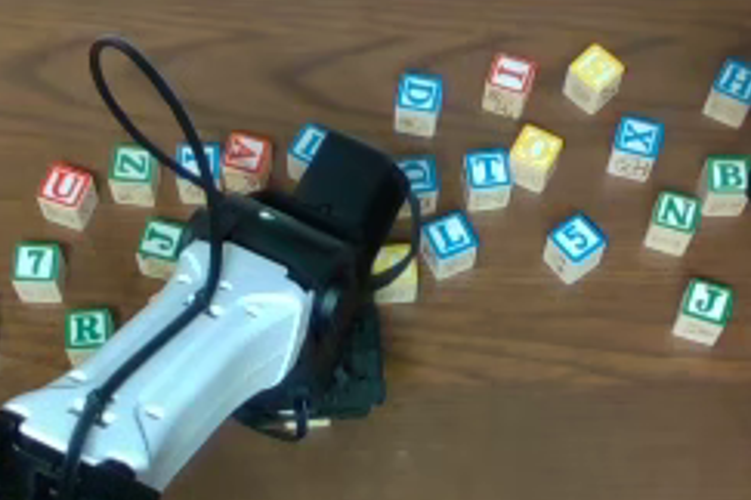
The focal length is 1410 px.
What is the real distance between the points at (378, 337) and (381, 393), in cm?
3.4
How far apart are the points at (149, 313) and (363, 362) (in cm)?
26.7
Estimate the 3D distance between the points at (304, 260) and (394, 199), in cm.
12.9
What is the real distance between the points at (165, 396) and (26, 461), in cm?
6.3
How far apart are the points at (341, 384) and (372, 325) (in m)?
0.041
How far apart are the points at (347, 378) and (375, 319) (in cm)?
4.0
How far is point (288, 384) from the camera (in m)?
0.798
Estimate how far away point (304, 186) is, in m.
0.736
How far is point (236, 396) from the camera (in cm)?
62.8
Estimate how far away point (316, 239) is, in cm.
67.3
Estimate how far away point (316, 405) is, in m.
0.841
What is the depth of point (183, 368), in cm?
57.0
